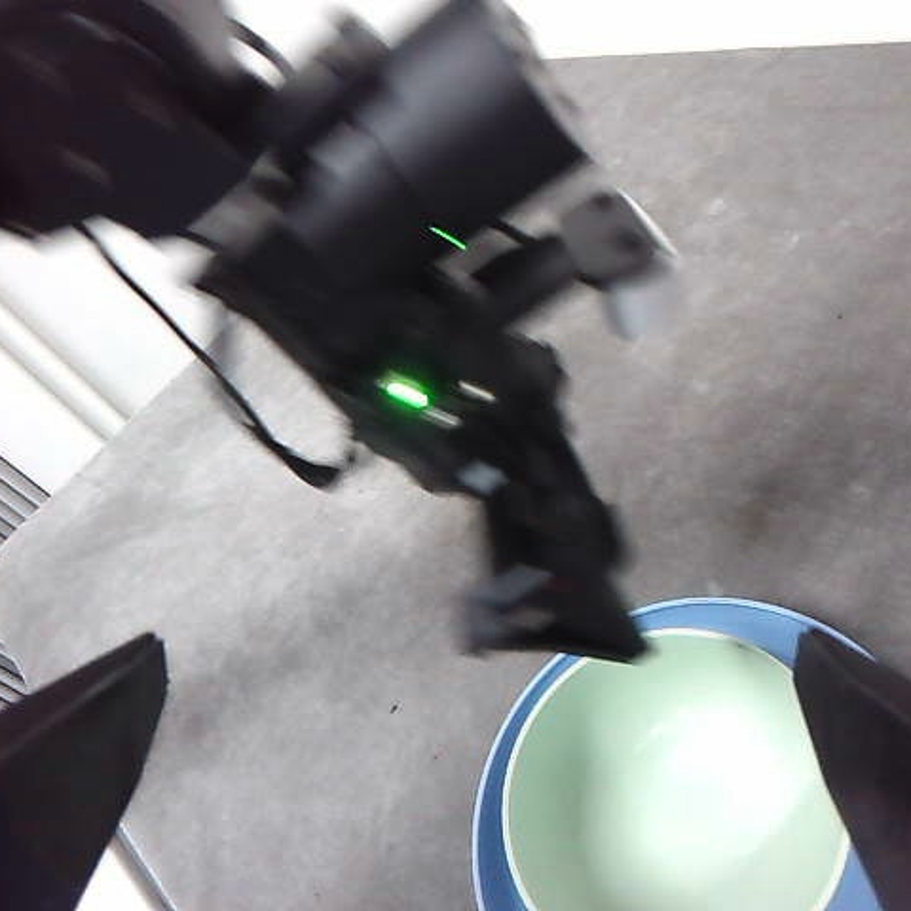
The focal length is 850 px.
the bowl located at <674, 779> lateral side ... Right.
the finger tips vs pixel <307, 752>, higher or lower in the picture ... Higher.
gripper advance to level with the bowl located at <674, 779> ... 0.201 m.
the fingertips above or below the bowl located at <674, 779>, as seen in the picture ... Above.
